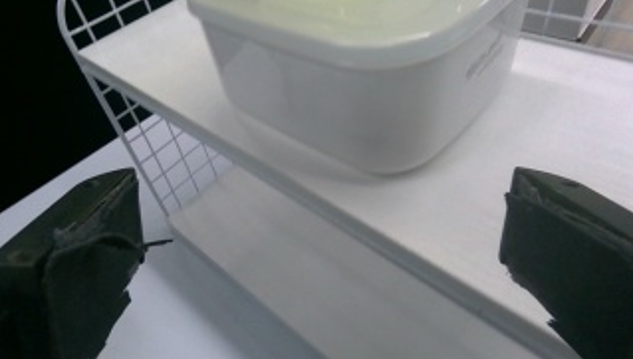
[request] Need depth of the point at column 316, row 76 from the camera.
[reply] 5.9 inches.
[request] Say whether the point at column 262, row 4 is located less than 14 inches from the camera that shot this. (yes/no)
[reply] Yes.
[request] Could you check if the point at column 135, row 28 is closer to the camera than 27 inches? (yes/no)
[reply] Yes.
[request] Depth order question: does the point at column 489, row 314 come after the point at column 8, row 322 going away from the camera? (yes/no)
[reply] Yes.
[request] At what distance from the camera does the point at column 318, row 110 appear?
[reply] 6.4 inches.
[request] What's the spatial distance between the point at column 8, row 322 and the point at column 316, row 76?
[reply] 4.5 inches.
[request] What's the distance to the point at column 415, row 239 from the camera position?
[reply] 6.0 inches.
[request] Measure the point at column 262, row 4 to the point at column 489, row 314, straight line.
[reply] 5.1 inches.
